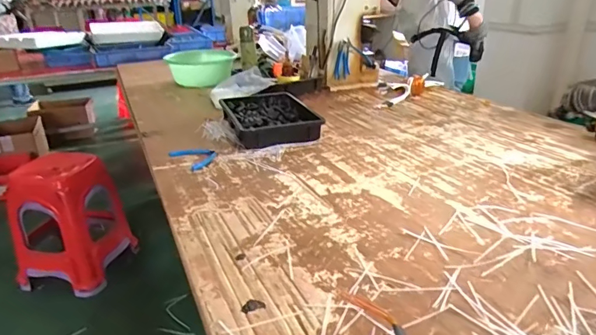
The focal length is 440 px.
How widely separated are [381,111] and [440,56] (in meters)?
0.568

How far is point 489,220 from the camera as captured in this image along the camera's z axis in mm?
821

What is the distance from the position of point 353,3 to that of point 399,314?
1.404m

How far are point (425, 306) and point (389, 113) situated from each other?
37.06 inches

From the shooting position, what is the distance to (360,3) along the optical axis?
1741 mm

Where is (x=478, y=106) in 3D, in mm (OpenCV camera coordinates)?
(624, -211, 1531)

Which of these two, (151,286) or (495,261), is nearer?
(495,261)

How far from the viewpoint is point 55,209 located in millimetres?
1690

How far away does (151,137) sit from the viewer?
127.3cm

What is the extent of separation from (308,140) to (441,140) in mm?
369

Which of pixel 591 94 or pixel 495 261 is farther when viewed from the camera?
pixel 591 94

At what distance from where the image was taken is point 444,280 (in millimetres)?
667

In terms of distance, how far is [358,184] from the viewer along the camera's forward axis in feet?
3.238

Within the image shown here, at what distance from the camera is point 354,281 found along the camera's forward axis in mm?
670

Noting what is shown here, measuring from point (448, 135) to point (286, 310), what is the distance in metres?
0.840

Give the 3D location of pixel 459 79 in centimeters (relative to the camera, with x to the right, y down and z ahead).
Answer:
(70.4, -38.4, 192.7)

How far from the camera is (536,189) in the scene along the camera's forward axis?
930 millimetres

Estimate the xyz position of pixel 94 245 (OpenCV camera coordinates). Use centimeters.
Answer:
(-81.5, 31.2, 177.7)

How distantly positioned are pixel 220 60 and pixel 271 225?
129.1 cm

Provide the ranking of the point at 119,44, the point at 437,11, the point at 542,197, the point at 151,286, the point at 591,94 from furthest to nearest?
the point at 119,44 → the point at 437,11 → the point at 151,286 → the point at 591,94 → the point at 542,197

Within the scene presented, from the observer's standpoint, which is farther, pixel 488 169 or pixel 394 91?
pixel 394 91

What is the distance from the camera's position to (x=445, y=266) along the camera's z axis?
699mm

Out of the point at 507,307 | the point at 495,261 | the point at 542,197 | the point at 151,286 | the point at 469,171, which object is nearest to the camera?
the point at 507,307
